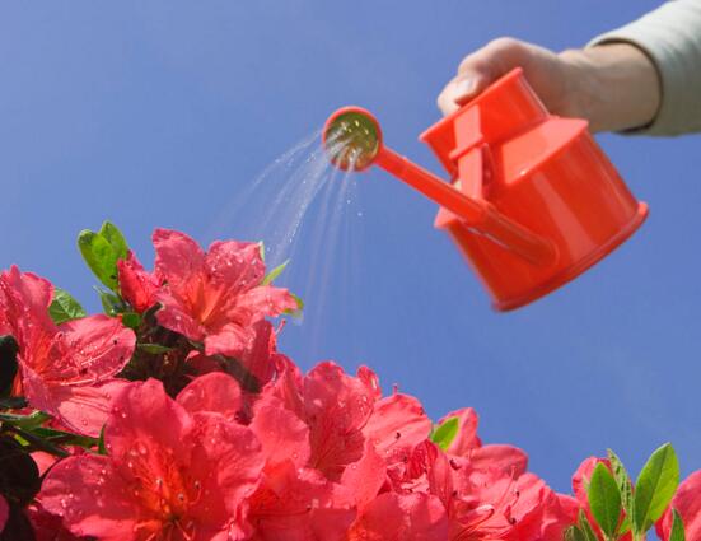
Tell me how far into the scene the plastic watering can at [506, 189] sits, measured from the camera.
A: 71.4 inches
B: 40.7 inches

B

I'm wondering how far the pink flower at [158, 474] is from the spot at [22, 434].
A: 8.6 inches
B: 2.1 inches
C: 3.4 inches
D: 5.4 inches

B

Depth to the pink flower at [158, 474], please.
A: 21.3 inches
B: 11.6 inches
C: 39.0 inches

A

